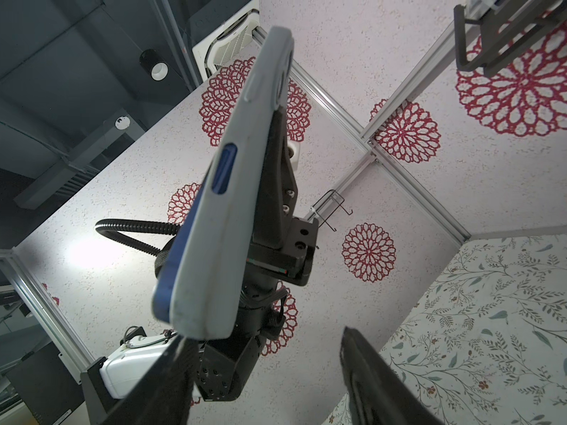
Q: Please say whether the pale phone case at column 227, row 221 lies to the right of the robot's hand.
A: No.
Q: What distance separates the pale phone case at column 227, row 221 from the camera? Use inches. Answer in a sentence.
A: The distance from the camera to the pale phone case at column 227, row 221 comes out to 3 in.
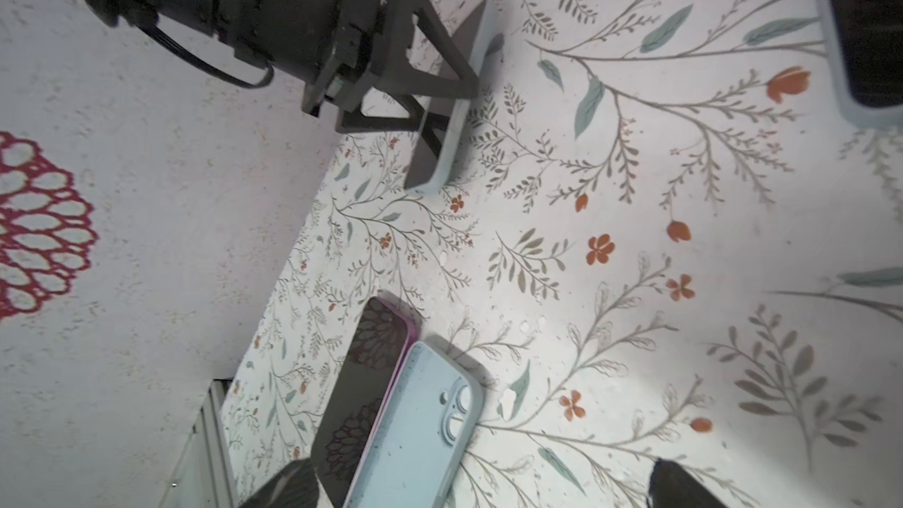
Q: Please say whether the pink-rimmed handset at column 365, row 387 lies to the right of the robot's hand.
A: No.
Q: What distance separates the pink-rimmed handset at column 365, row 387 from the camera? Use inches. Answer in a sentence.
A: The distance from the camera to the pink-rimmed handset at column 365, row 387 comes out to 11 in.
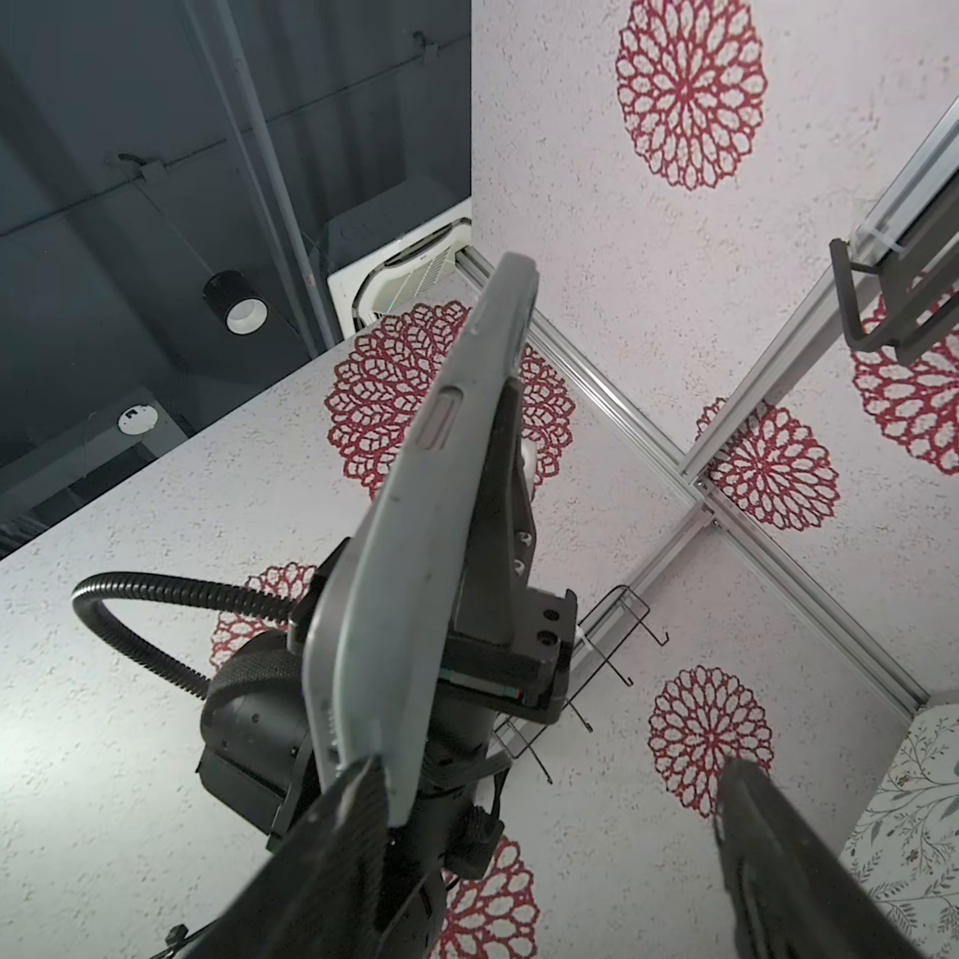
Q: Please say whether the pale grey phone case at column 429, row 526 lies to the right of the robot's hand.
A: No.
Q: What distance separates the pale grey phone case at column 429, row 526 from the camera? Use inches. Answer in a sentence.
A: The distance from the camera to the pale grey phone case at column 429, row 526 comes out to 4 in.
